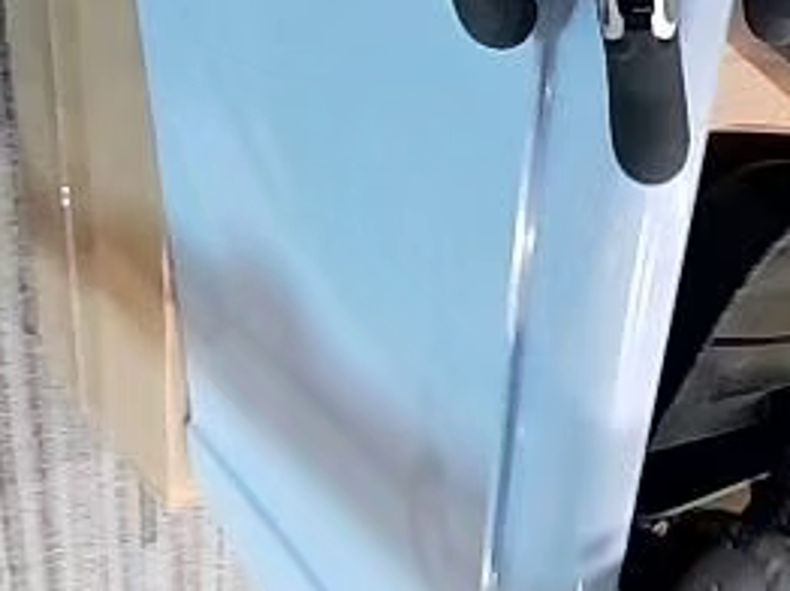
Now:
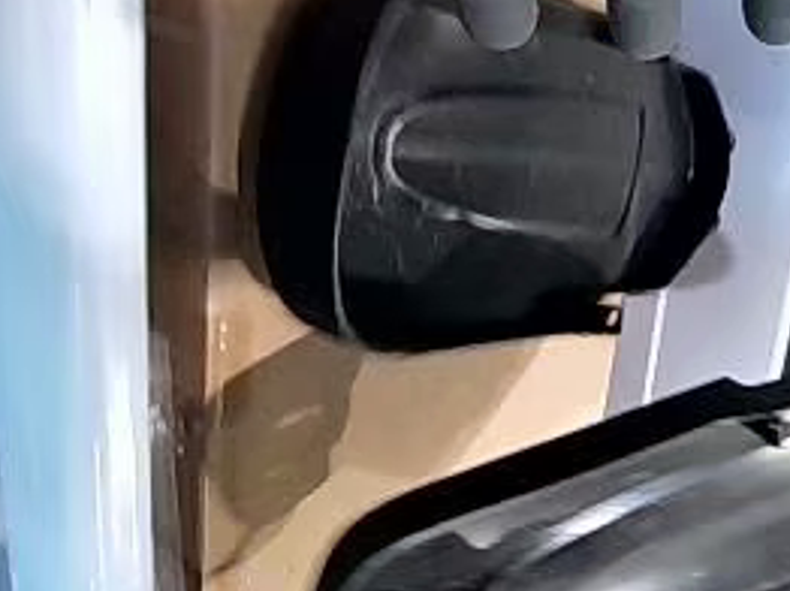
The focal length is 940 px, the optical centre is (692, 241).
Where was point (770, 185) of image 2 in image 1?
out of view
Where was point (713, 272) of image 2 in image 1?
out of view
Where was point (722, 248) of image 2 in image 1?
out of view
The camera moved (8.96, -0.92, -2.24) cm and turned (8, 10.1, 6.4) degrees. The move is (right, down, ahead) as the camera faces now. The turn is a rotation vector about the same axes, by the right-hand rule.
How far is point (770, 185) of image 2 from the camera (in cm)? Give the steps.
In image 1: out of view, so can't triangulate
Depth ~ 58.9 cm
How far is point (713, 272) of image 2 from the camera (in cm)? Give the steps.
In image 1: out of view, so can't triangulate
Depth ~ 61.3 cm
